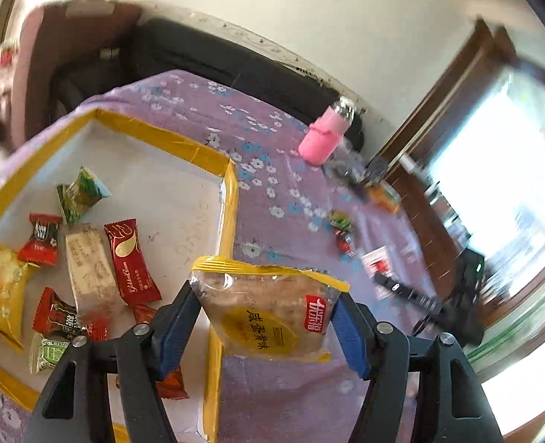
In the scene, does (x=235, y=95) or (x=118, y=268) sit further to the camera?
(x=235, y=95)

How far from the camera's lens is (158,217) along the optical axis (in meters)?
0.223

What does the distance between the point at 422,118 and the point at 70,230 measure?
1.987 metres

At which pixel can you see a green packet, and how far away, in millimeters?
(81, 194), 155 millimeters

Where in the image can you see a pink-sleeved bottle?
(328,135)

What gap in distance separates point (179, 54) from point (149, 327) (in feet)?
5.285

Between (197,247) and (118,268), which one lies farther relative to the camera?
(197,247)

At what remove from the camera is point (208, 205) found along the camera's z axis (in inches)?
10.86

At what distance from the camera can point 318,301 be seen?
95 mm

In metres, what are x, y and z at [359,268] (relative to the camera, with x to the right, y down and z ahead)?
(0.154, 0.081, 0.380)

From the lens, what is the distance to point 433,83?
138.0cm

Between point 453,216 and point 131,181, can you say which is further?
point 453,216

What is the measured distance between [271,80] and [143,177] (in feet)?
4.607

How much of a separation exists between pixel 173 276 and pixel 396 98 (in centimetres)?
210.1

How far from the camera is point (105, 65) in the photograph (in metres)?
0.831

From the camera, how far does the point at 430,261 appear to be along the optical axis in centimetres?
98.2

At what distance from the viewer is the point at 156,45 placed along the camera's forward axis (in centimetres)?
102.3

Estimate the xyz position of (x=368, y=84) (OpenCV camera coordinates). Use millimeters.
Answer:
(791, -1097, 1508)

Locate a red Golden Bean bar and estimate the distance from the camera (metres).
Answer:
(131, 263), 0.167 metres

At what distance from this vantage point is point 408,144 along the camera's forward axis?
146.9cm

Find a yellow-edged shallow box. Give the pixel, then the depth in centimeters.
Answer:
[229, 209], 25.3 centimeters

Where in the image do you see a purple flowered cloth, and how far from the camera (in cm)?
(266,388), 16.8 cm
